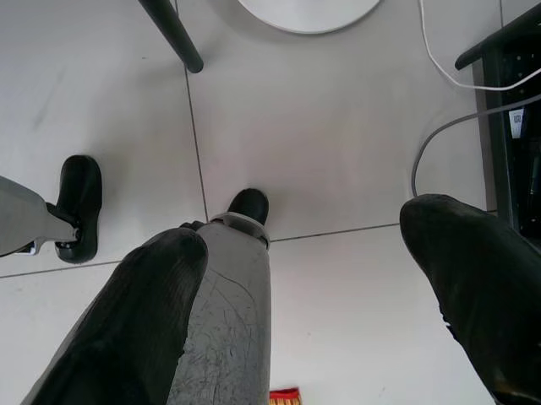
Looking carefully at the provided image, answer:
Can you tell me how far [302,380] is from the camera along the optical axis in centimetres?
64.0

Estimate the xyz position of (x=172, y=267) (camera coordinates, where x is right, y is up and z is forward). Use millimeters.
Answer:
(-23, -16, 78)

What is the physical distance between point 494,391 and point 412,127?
601 mm

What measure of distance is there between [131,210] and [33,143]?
20.6cm

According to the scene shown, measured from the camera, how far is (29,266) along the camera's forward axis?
2.117 ft

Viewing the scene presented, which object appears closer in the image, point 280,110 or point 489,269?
point 489,269

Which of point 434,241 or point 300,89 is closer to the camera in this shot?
point 434,241

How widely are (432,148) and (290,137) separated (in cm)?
25.4

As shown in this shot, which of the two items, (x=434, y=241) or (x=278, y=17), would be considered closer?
(x=434, y=241)

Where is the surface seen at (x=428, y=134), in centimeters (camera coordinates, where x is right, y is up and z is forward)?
(28.0, 11.5, 61.0)

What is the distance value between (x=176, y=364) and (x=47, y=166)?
0.65 metres

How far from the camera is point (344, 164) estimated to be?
616 mm

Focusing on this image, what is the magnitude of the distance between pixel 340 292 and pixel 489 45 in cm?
48.2

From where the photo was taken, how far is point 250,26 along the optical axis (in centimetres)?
60.7

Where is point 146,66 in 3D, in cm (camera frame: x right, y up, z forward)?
(-22.2, 23.7, 60.6)

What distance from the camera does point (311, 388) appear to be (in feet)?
2.10

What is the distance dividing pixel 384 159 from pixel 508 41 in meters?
0.25

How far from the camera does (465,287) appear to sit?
73 mm

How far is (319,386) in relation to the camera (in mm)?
641

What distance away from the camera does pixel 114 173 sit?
610 millimetres

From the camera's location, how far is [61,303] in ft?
2.11
